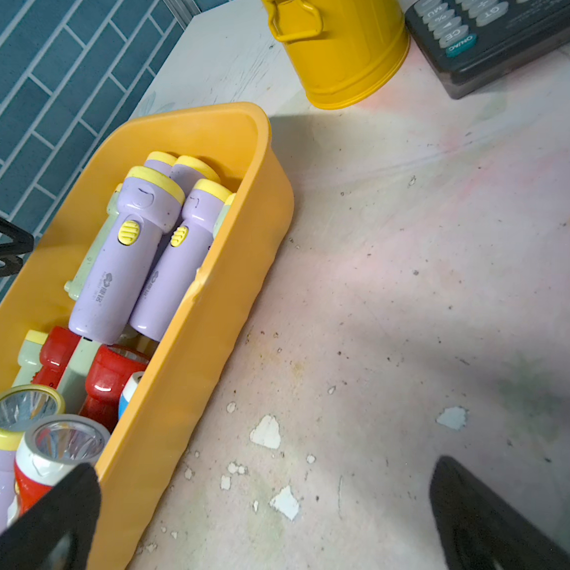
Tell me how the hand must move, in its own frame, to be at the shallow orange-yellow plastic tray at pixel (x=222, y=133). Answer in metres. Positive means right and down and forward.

-0.027, -0.066, 0.217

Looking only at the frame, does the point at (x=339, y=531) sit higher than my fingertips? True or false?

false

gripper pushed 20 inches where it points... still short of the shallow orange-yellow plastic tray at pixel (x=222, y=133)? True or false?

false

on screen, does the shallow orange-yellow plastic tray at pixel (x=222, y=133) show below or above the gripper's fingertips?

above

